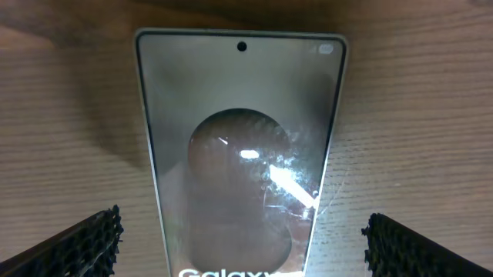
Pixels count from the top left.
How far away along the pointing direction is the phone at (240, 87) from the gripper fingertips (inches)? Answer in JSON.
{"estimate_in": 0.9}
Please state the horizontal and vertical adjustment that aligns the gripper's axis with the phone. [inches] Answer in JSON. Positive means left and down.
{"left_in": 0.1, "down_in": -1.9}
